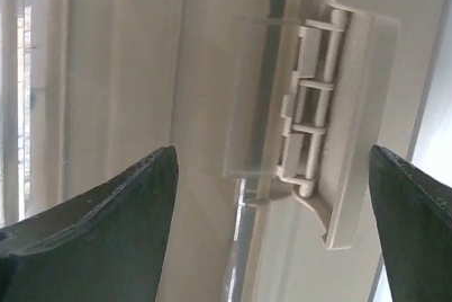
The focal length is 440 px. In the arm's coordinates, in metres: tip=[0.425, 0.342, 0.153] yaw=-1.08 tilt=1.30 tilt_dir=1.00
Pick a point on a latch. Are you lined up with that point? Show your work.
Latch: pixel (326, 138)
Going straight down, the gripper lands at: (342, 156)
Gap right in the picture: about -0.009 m
Gap up in the picture: about 0.007 m
Picture right, in the arm's axes = (cos(yaw), sin(yaw)) = (cos(-1.08), sin(-1.08)) = (0.471, -0.882)
Picture up, in the arm's axes = (-sin(yaw), cos(yaw)) = (0.882, 0.471)
Move = gap right * picture right + gap up * picture up = -0.009 * (0.471, -0.882) + 0.007 * (0.882, 0.471) = (0.002, 0.011) m
Goal = tip + move = (0.425, 0.342) + (0.002, 0.011) = (0.427, 0.353) m
Distance to move = sqrt(0.002^2 + 0.011^2) = 0.011 m
Lined up (within 0.02 m)? 0.011 < 0.02, so yes
